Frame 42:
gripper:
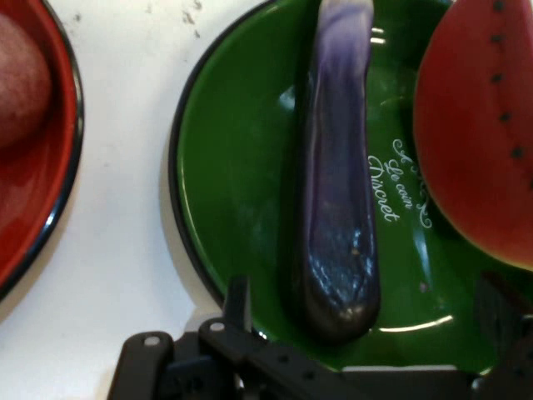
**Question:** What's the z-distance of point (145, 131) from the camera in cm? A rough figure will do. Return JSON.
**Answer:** {"result_cm": 27}

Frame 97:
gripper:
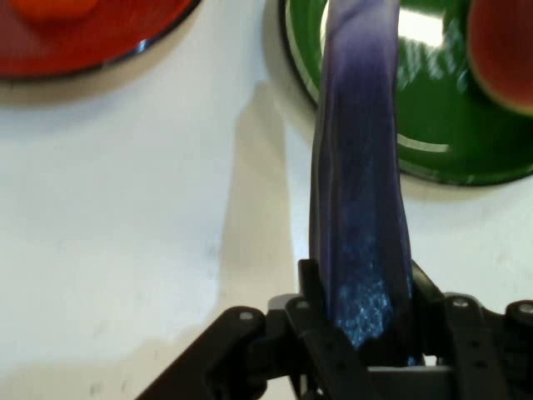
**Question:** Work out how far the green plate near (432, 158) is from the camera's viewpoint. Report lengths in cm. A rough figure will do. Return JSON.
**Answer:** {"result_cm": 34}

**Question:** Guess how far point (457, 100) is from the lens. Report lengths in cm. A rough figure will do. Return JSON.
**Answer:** {"result_cm": 35}

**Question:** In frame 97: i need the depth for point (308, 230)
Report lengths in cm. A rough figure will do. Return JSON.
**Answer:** {"result_cm": 32}

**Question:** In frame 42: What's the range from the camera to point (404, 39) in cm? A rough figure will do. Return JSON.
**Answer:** {"result_cm": 31}

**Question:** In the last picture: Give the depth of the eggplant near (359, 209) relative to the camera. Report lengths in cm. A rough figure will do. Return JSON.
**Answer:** {"result_cm": 16}

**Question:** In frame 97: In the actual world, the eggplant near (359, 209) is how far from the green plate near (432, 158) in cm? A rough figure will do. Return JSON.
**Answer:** {"result_cm": 19}

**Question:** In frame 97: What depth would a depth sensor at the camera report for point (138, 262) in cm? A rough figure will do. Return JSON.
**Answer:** {"result_cm": 30}

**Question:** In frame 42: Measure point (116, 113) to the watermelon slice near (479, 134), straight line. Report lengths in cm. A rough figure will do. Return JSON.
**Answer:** {"result_cm": 19}

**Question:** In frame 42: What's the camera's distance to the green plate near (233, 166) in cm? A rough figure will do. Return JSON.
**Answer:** {"result_cm": 27}

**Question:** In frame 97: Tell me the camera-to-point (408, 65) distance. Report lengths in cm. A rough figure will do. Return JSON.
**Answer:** {"result_cm": 35}

